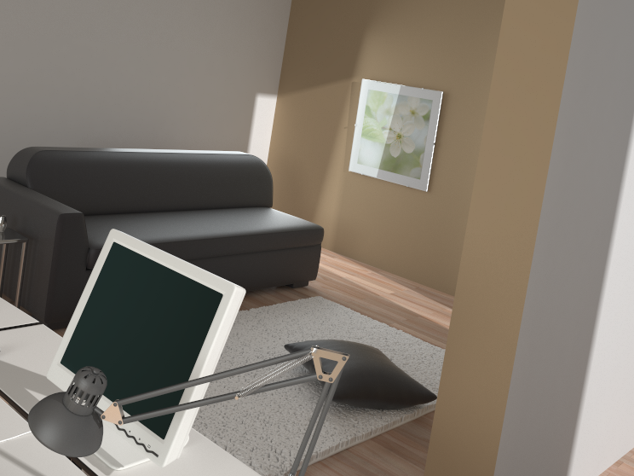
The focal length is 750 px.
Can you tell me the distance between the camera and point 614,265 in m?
3.16

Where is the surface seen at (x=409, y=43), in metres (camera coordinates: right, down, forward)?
(0.78, -1.61, 6.12)

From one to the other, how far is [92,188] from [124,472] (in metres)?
3.26

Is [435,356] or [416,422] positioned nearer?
[416,422]

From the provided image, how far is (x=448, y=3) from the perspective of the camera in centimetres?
586

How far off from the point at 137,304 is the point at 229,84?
5130 mm

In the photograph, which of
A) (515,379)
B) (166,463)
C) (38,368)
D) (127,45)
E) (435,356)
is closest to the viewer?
(166,463)

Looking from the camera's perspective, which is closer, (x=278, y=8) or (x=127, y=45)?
(x=127, y=45)

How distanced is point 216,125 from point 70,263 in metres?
2.92

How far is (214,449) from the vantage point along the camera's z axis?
1.83m

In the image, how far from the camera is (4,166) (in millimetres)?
5252

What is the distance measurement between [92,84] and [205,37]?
1.17 meters

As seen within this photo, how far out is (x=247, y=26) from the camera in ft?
21.6

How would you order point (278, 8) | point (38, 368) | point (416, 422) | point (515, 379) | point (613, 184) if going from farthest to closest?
point (278, 8), point (416, 422), point (613, 184), point (515, 379), point (38, 368)

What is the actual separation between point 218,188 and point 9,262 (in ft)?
5.55

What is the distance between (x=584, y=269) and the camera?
2912 millimetres

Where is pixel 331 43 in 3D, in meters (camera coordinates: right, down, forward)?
(0.13, -1.75, 6.66)

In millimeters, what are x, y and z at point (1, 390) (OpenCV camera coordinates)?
(-783, 373, 1910)

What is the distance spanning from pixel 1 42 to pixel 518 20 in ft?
12.6

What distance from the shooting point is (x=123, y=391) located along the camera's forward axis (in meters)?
1.70

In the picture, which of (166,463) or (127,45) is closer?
(166,463)

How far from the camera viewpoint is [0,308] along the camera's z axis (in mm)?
2406

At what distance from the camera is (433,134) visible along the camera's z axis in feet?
19.7
